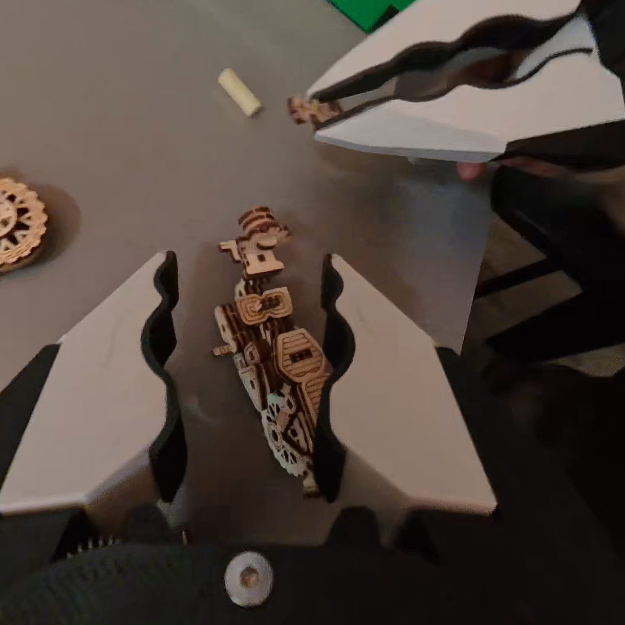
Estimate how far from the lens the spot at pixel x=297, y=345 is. Roughly 15.2 centimeters from the viewpoint.
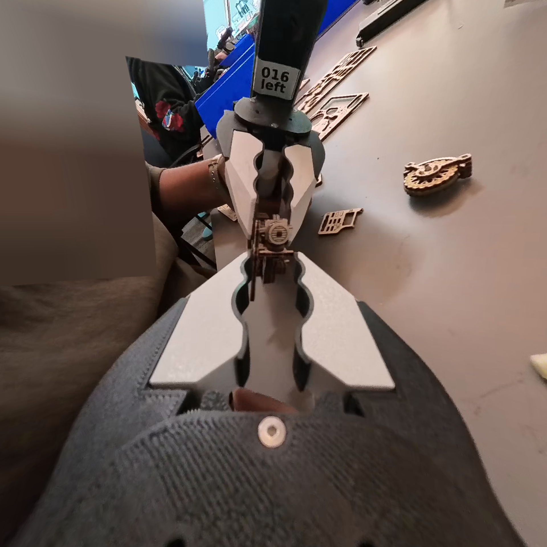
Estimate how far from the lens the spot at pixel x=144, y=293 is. Roughly 20.4 centimeters from the viewpoint.
